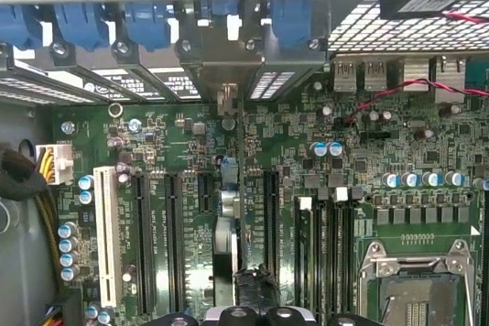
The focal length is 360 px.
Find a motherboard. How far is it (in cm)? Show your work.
Position in the image: (358, 211)
Opposite edges: (58, 199), (483, 213)
Size in the image = √((483 - 58)² + (213 - 199)²) = 425 px
Actual size ≈ 27.3 cm
Distance = focal length · actual size / size in the image = 360 · 27.3 / 425 = 23.1 cm
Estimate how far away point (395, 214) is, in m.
0.23
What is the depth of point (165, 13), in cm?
10.5
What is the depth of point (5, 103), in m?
0.19
